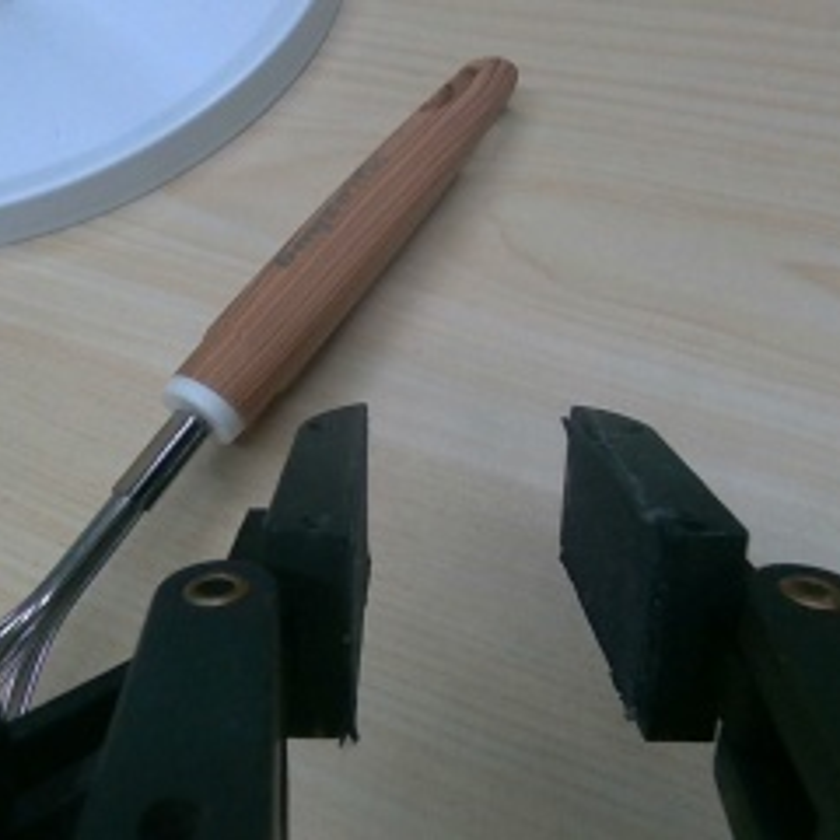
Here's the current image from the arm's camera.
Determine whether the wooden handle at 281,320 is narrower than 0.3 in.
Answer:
no
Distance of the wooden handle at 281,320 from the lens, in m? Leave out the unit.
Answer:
0.154
